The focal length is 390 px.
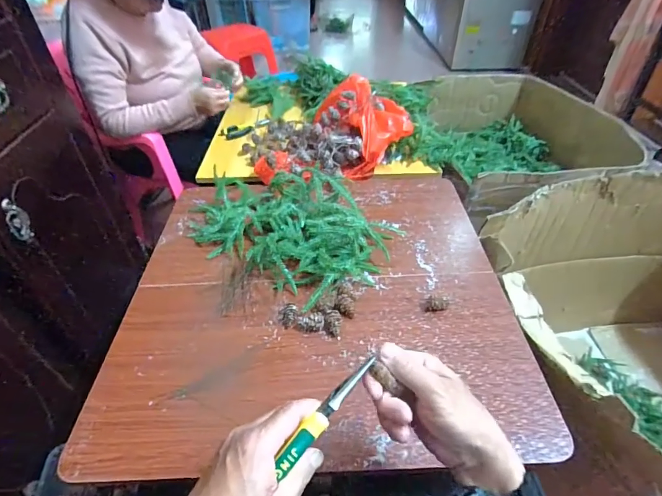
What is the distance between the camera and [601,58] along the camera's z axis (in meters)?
2.018

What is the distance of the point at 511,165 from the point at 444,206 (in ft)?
1.792

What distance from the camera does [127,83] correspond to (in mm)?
1047

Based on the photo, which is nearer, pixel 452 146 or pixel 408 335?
pixel 408 335

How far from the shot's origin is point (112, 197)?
122.5 centimetres

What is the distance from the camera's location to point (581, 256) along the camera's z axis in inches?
40.34

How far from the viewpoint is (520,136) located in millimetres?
1326

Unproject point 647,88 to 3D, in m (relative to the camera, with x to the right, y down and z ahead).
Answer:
(1.440, -0.726, 1.771)

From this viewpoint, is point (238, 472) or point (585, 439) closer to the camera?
point (238, 472)

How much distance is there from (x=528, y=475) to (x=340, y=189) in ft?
1.627

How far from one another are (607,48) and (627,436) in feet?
7.306

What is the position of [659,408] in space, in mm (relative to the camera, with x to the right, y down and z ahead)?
(799, 390, 948)

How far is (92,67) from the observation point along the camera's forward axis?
99.0 centimetres

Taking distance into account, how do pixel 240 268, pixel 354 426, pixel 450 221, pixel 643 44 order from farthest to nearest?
pixel 643 44 > pixel 450 221 > pixel 240 268 > pixel 354 426

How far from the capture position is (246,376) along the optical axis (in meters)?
0.512

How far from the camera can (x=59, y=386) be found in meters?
0.846

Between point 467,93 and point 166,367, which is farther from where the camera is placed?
point 467,93

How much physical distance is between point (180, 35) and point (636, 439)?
140.4 centimetres

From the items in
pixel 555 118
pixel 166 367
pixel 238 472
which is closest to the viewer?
pixel 238 472

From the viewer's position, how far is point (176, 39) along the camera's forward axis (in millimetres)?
1185

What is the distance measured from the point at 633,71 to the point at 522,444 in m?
2.132

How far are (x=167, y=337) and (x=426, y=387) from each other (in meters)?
0.388

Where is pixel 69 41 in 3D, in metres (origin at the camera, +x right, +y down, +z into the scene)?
(-0.654, -0.517, 0.973)
